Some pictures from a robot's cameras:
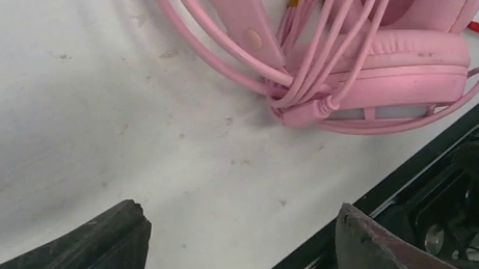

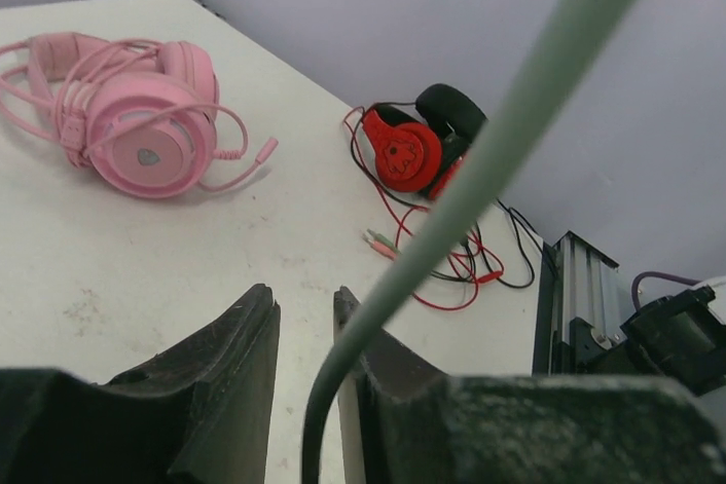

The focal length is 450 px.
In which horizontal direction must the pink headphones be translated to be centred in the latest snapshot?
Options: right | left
right
